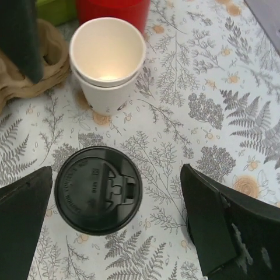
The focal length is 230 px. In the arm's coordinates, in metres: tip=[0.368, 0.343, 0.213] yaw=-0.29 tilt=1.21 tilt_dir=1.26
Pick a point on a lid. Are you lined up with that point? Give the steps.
Lid: at (98, 189)
Where the gripper would land if lowered straight down: (114, 189)
Gap right in the picture ≈ -0.016 m
Gap up in the picture ≈ 0.000 m
Picture right, in the arm's axes = (cos(yaw), sin(yaw)) = (cos(-0.29), sin(-0.29)) = (0.958, -0.286)
Picture up, in the arm's axes = (-sin(yaw), cos(yaw)) = (0.286, 0.958)
Move = gap right × picture right + gap up × picture up = -0.016 × (0.958, -0.286) + 0.000 × (0.286, 0.958) = (-0.015, 0.005) m
Target = tip + move = (0.368, 0.343) + (-0.015, 0.005) = (0.353, 0.348) m
Length of the move = √((-0.015)² + 0.005²) = 0.016 m
Lined up (within 0.02 m)? 0.016 < 0.02, so yes
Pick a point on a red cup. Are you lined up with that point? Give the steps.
Red cup: at (113, 8)
Where the gripper would land if lowered straight down: (114, 189)
Gap right in the picture ≈ -0.002 m
Gap up in the picture ≈ 0.207 m
Picture right, in the arm's axes = (cos(yaw), sin(yaw)) = (cos(-0.29), sin(-0.29)) = (0.958, -0.286)
Picture up, in the arm's axes = (-sin(yaw), cos(yaw)) = (0.286, 0.958)
Move = gap right × picture right + gap up × picture up = -0.002 × (0.958, -0.286) + 0.207 × (0.286, 0.958) = (0.057, 0.199) m
Target = tip + move = (0.368, 0.343) + (0.057, 0.199) = (0.425, 0.542) m
Length of the move = √(0.057² + 0.199²) = 0.207 m
Lined up (within 0.02 m)? 0.207 ≥ 0.02, so no
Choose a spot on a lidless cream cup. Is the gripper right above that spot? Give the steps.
Lidless cream cup: at (107, 64)
Where the gripper would land if lowered straight down: (114, 189)
Gap right in the picture ≈ -0.009 m
Gap up in the picture ≈ 0.145 m
Picture right, in the arm's axes = (cos(yaw), sin(yaw)) = (cos(-0.29), sin(-0.29)) = (0.958, -0.286)
Picture up, in the arm's axes = (-sin(yaw), cos(yaw)) = (0.286, 0.958)
Move = gap right × picture right + gap up × picture up = -0.009 × (0.958, -0.286) + 0.145 × (0.286, 0.958) = (0.033, 0.141) m
Target = tip + move = (0.368, 0.343) + (0.033, 0.141) = (0.401, 0.484) m
Length of the move = √(0.033² + 0.141²) = 0.145 m
Lined up (within 0.02 m)? 0.145 ≥ 0.02, so no
